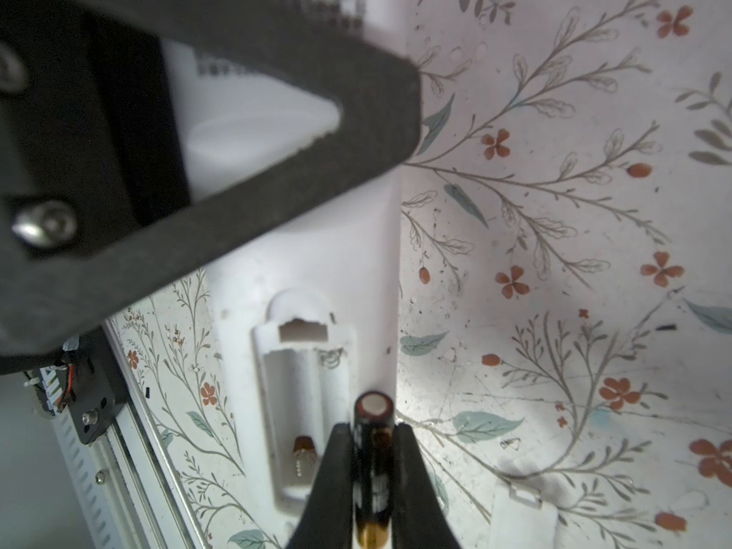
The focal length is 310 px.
- pixel (728, 174) to pixel (337, 273) dist (metres): 0.15
- pixel (522, 241) to pixel (708, 424) dist (metres): 0.09
- pixel (553, 447) to pixel (325, 92) dist (metres): 0.16
- pixel (337, 273) camera distance (metres): 0.07
- camera depth of pixel (728, 174) (metres): 0.11
